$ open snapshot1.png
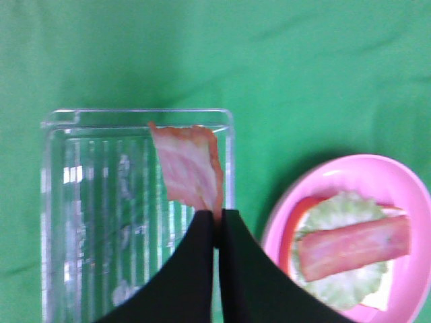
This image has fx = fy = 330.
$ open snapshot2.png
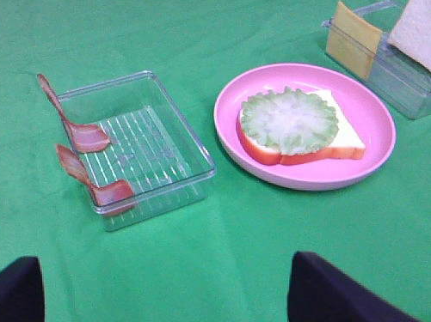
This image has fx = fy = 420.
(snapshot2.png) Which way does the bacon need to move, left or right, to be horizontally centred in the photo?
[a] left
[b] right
b
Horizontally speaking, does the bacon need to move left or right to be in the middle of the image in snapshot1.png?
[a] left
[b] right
a
